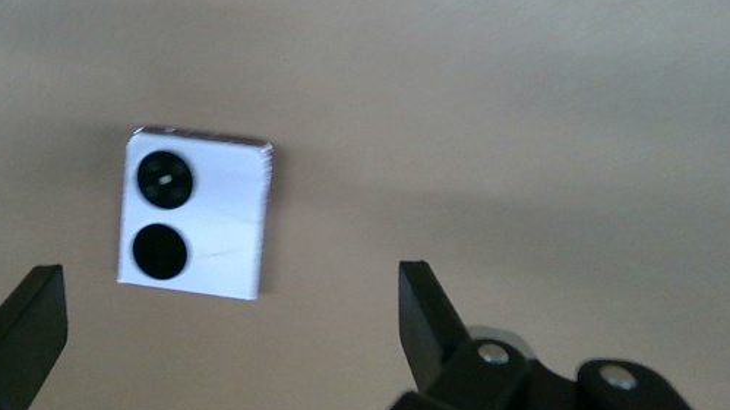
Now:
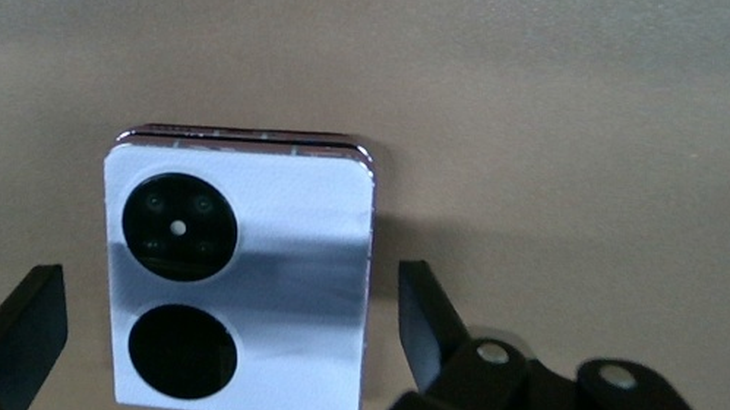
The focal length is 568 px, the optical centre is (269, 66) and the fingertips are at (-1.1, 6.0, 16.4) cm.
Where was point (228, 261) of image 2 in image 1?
[189, 199]
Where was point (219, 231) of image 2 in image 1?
[185, 183]
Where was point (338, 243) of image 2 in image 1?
[248, 192]
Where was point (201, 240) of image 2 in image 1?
[175, 188]
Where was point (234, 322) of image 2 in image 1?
[190, 234]
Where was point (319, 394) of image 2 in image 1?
[232, 279]
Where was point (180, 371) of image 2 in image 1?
[159, 260]
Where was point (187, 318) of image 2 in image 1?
[165, 231]
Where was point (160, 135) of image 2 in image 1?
[159, 129]
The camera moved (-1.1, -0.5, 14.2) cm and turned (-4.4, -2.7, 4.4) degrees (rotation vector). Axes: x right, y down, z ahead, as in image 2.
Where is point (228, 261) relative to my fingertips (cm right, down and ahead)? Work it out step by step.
Match in image 1: (189, 199)
Lens distortion: small
Corrected for the turn = (189, 199) rotated by (4.4, 2.7, -4.4) degrees = (226, 158)
Parallax in y = 158 - 261 = -103 px
Pixels from centre = 158 - 66 = 92 px
Depth = (focal length * move down - pixels from centre * move ahead) / parallax = (568 * (-0.5) - 92 * 14.2) / (-103) = (-284 - 1306.4) / (-103) = -1590.4 / (-103) = 15.4 cm
Right of the camera = (x - centre x) * depth / focal length = (228 - 269) * 15.4 / 568 = -1.1 cm
Down from the camera = (y - centre y) * depth / focal length = (261 - 66) * 15.4 / 568 = 5.3 cm
From the fingertips = (right, down, depth) - fingertips = (-1.1, 5.3, 15.4) - (-1.1, 6.0, 16.4) = (0.0, -0.7, -1.0) cm
Is that point where the fingertips would close? yes
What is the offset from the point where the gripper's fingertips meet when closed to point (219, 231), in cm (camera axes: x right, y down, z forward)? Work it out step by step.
Match in image 1: (185, 183)
Lens distortion: small
Corrected for the turn = (185, 183) rotated by (4.4, 2.7, -4.4) degrees = (220, 143)
Parallax in y = 143 - 231 = -88 px
Pixels from centre = 143 - 66 = 77 px
Depth = (focal length * move down - pixels from centre * move ahead) / parallax = (568 * (-0.5) - 77 * 14.2) / (-88) = (-284 - 1093.4) / (-88) = -1377.4 / (-88) = 15.7 cm
Right of the camera = (x - centre x) * depth / focal length = (219 - 269) * 15.7 / 568 = -1.4 cm
Down from the camera = (y - centre y) * depth / focal length = (231 - 66) * 15.7 / 568 = 4.6 cm
From the fingertips = (right, down, depth) - fingertips = (-1.4, 4.6, 15.7) - (-1.1, 6.0, 16.4) = (-0.3, -1.4, -0.7) cm
Is that point where the fingertips would close? maybe
